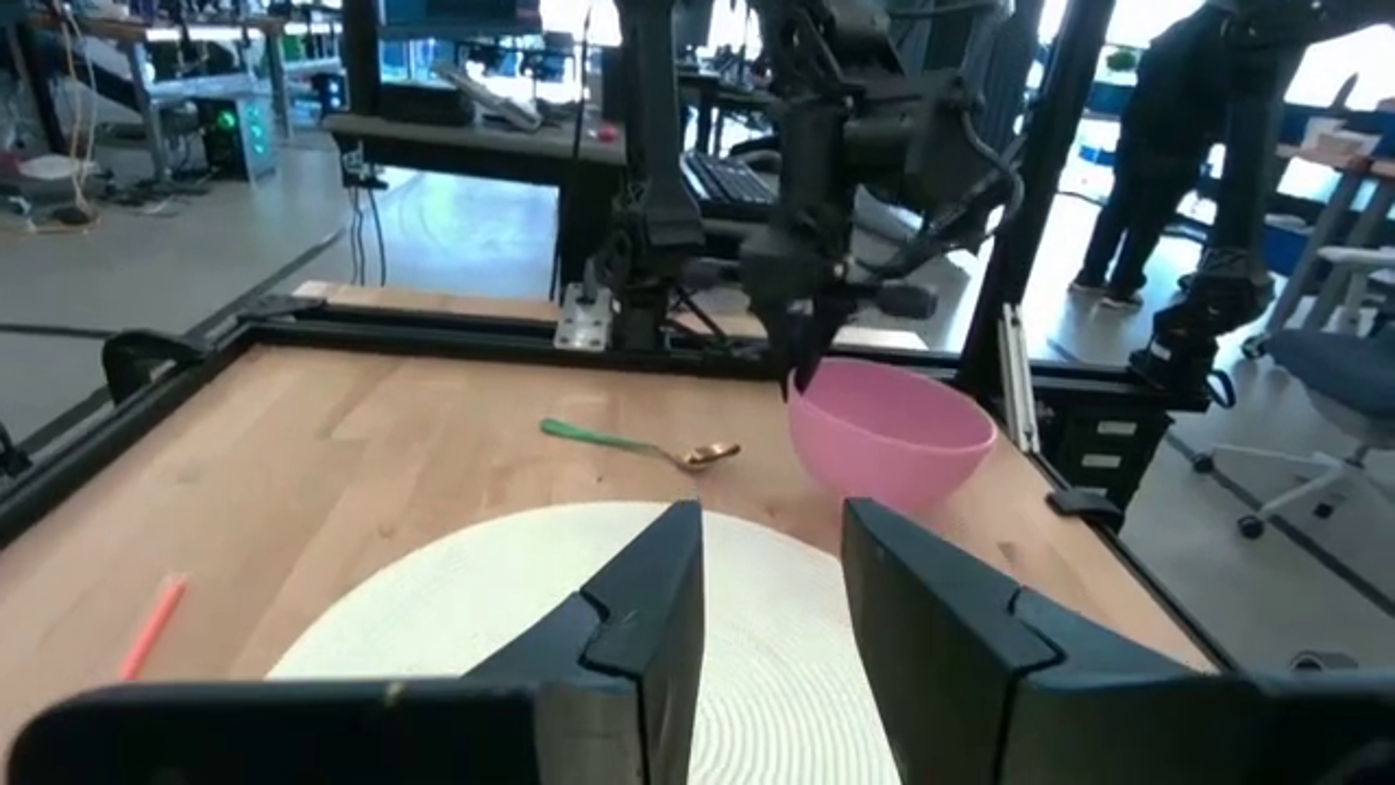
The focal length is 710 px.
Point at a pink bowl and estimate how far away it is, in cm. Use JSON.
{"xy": [927, 424], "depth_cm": 56.6}
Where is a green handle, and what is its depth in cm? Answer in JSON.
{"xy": [559, 428], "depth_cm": 59.2}
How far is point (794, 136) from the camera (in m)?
0.452
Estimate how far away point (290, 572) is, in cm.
40.9
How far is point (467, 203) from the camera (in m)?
4.206
